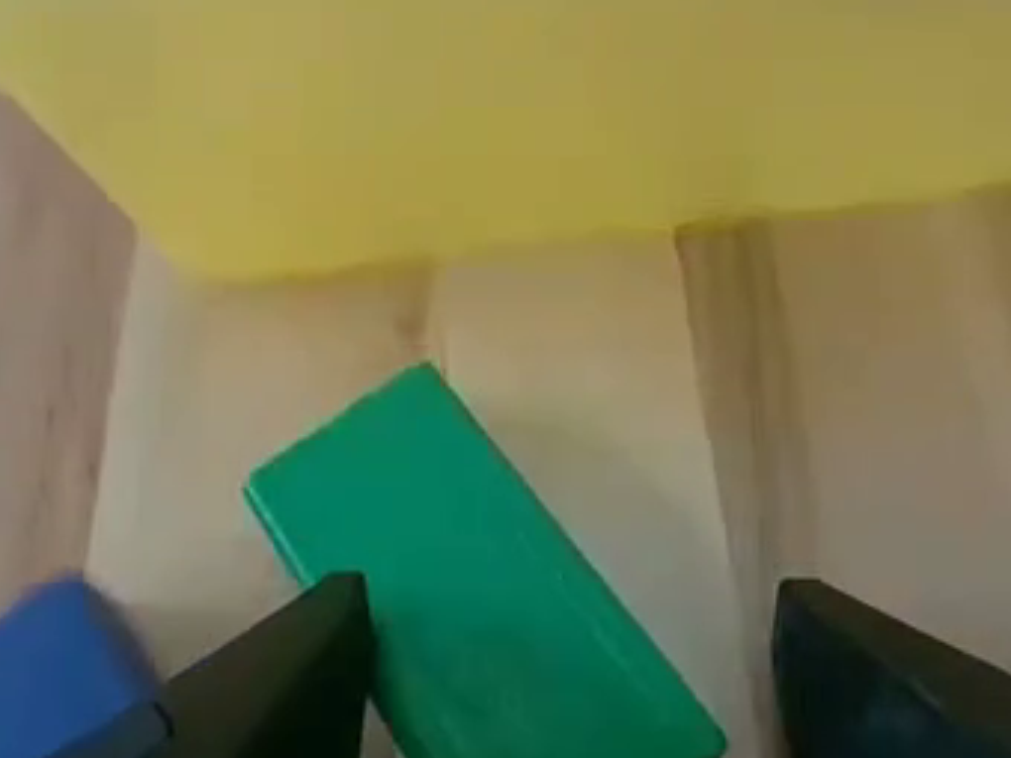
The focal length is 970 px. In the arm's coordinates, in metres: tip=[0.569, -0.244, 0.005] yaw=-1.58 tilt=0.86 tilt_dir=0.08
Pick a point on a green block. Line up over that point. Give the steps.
Green block: pixel (489, 673)
Going straight down, the gripper lands at: (582, 627)
Gap right in the image ~ -0.010 m
Gap up in the image ~ -0.006 m
Image right, in the arm's axes = (cos(yaw), sin(yaw)) = (cos(-1.58), sin(-1.58)) = (-0.009, -1.000)
Image up, in the arm's axes = (-sin(yaw), cos(yaw)) = (1.000, -0.009)
Move = gap right * image right + gap up * image up = -0.010 * (-0.009, -1.000) + (-0.006) * (1.000, -0.009) = (-0.006, 0.010) m
Target = tip + move = (0.569, -0.244) + (-0.006, 0.010) = (0.563, -0.234) m
Length of the move = sqrt((-0.006)**2 + 0.010**2) = 0.012 m
Lined up before the move (within 0.02 m)? 0.012 < 0.02, so yes
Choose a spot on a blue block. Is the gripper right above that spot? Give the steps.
Blue block: pixel (28, 697)
Going straight down, the gripper lands at: (582, 627)
Gap right in the image ~ -0.062 m
Gap up in the image ~ -0.008 m
Image right, in the arm's axes = (cos(yaw), sin(yaw)) = (cos(-1.58), sin(-1.58)) = (-0.009, -1.000)
Image up, in the arm's axes = (-sin(yaw), cos(yaw)) = (1.000, -0.009)
Move = gap right * image right + gap up * image up = -0.062 * (-0.009, -1.000) + (-0.008) * (1.000, -0.009) = (-0.007, 0.062) m
Target = tip + move = (0.569, -0.244) + (-0.007, 0.062) = (0.562, -0.182) m
Length of the move = sqrt((-0.007)**2 + 0.062**2) = 0.062 m
Lined up (within 0.02 m)? 0.062 >= 0.02, so no
